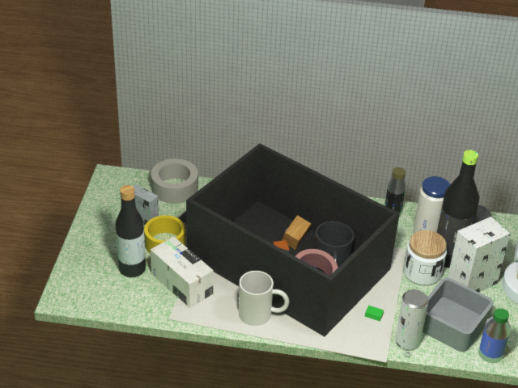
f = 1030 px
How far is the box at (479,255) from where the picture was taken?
roughly 2.19 m
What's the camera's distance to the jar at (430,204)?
roughly 2.32 m
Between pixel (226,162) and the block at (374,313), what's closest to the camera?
the block at (374,313)
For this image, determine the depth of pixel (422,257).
roughly 2.25 m
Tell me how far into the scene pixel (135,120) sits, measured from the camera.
roughly 2.79 m
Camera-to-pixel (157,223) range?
roughly 2.37 m
